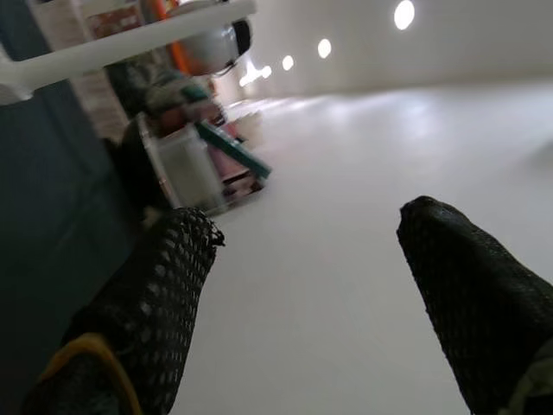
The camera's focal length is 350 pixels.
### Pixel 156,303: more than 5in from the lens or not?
No

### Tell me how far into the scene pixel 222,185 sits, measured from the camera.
44.2in

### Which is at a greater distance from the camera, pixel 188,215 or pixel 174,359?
Pixel 188,215

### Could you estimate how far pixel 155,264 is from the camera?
2.8in

